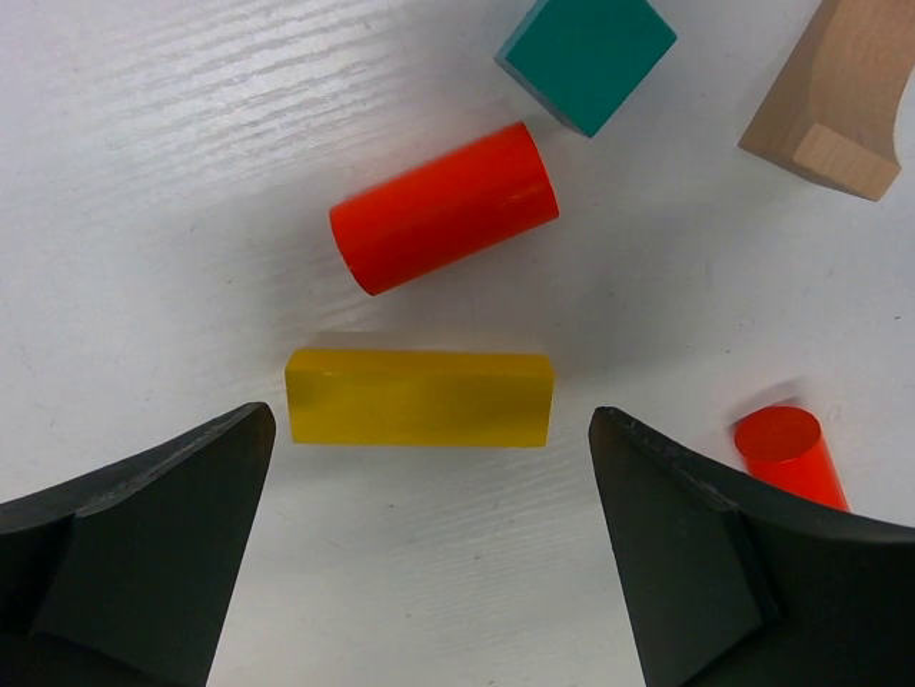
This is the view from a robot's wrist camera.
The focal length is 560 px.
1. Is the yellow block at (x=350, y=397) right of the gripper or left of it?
Left
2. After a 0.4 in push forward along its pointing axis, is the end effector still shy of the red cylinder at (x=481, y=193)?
Yes
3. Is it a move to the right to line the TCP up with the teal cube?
Yes
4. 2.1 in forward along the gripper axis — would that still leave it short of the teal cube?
No
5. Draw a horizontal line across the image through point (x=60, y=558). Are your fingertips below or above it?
Above
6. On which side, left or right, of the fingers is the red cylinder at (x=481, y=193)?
Right
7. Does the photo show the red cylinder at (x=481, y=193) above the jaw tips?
Yes
